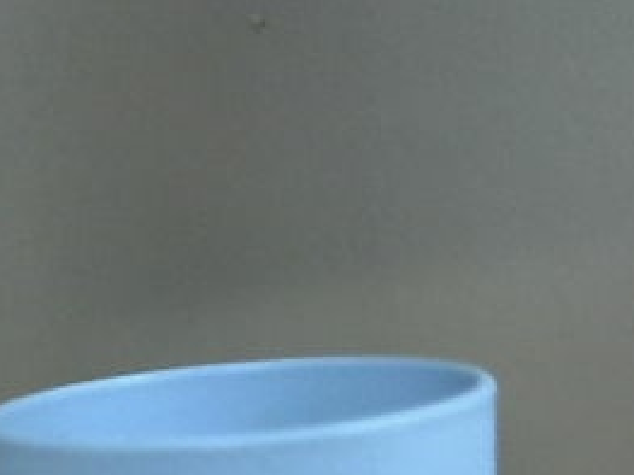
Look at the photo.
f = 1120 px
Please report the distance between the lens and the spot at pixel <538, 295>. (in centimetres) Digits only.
22.4

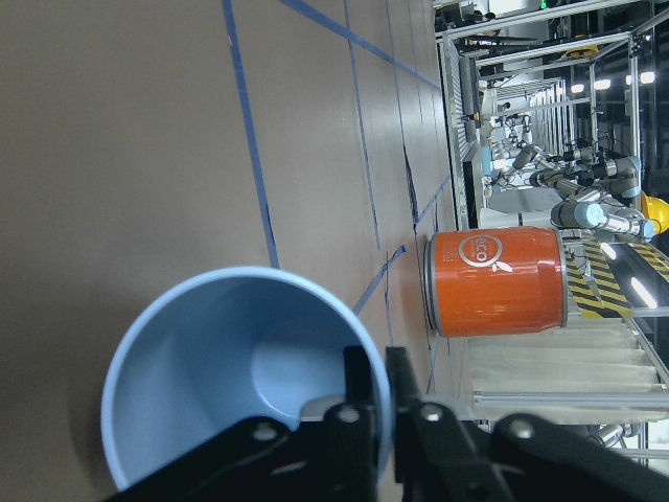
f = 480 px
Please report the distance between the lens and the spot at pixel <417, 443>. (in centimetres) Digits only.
10.0

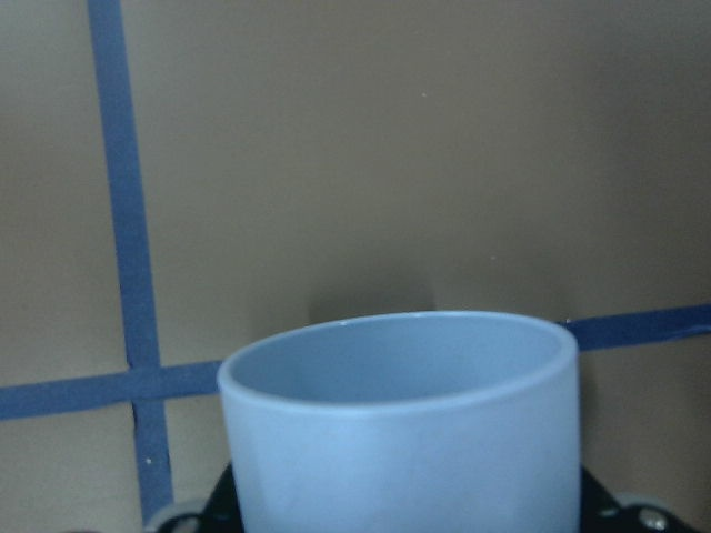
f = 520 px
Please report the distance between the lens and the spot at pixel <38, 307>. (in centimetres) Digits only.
15.9

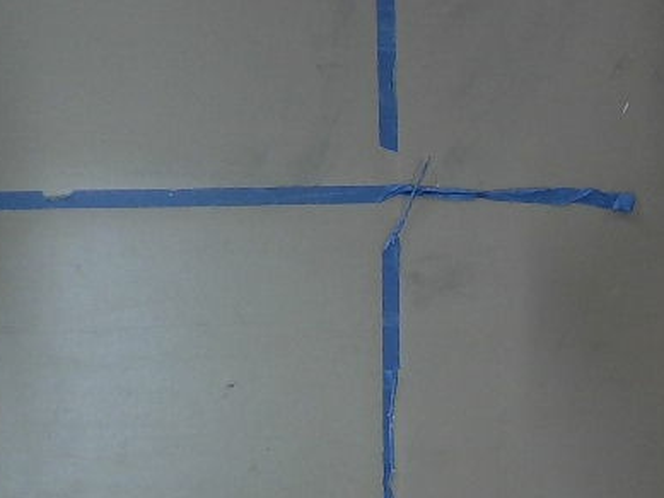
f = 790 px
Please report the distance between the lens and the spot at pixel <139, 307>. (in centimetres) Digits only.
45.5

